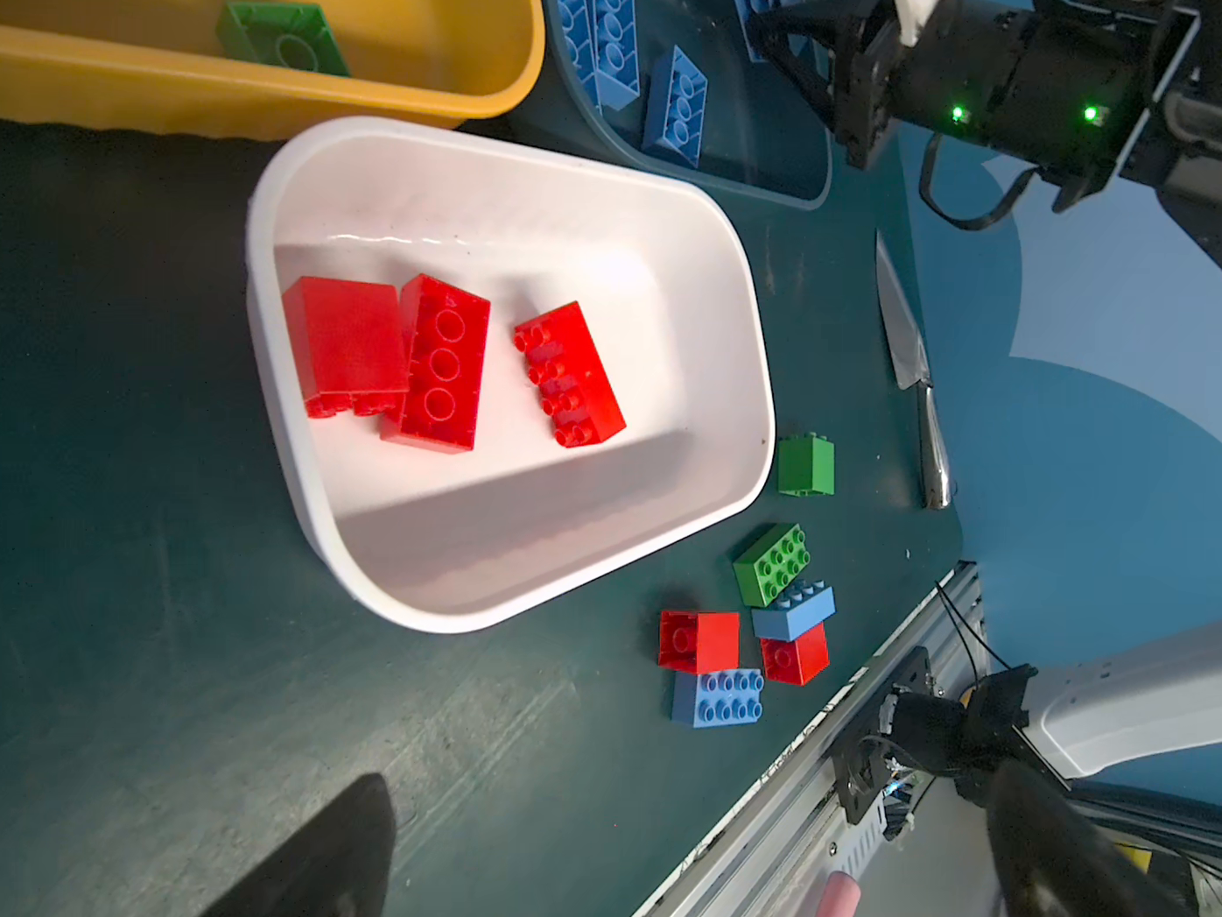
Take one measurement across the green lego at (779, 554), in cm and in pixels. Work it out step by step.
Real size ≈ 6.5 cm
Opposite edges: (741, 593), (802, 532)
Apparent size = √((802 − 741)² + (593 − 532)²) = 86 px
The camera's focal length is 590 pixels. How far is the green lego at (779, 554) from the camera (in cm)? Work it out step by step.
Distance from the camera = focal length × real size / apparent size = 590 × 6.5 / 86 = 44.6 cm
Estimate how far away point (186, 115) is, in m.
0.18
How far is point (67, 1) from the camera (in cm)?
18.2
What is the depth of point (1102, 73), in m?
0.27
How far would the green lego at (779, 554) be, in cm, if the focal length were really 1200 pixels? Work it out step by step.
Distance from the camera = focal length × real size / apparent size = 1200 × 6.5 / 86 = 90.7 cm
